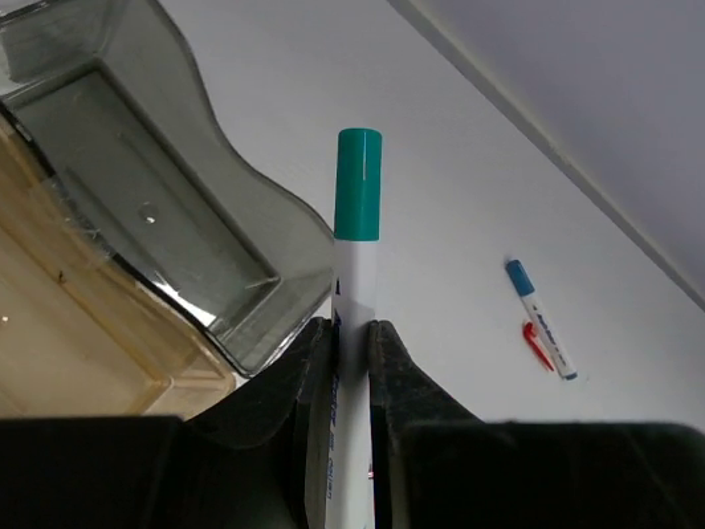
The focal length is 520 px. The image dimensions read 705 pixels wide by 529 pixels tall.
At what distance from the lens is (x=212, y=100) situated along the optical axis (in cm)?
29.5

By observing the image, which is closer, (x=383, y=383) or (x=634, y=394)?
(x=383, y=383)

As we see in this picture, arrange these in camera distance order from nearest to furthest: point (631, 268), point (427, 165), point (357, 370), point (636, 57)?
point (357, 370)
point (427, 165)
point (636, 57)
point (631, 268)

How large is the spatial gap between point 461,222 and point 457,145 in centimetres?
6.4

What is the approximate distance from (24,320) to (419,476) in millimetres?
240

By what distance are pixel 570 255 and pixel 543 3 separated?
22.2 cm

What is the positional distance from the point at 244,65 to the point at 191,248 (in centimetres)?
11.8

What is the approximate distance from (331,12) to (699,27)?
27.6 cm

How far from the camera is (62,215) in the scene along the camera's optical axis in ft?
0.654

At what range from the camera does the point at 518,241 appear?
1.455ft

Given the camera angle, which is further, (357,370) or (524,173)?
(524,173)

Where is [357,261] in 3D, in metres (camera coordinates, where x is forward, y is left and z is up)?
(0.138, -0.001, 0.001)

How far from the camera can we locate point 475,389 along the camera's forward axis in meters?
0.381

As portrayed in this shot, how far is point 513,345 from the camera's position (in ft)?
1.366

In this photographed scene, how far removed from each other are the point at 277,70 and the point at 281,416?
28.6 centimetres

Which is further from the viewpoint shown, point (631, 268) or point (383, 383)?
point (631, 268)

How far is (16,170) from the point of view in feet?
0.620

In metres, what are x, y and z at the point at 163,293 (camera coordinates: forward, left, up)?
(0.209, 0.075, -0.012)

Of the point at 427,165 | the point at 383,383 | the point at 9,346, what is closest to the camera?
the point at 383,383

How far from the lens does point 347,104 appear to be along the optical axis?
0.355m

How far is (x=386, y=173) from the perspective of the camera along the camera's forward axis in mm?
365

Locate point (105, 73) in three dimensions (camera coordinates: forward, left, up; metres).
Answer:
(0.259, 0.121, 0.094)

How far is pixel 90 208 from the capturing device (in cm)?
24.5
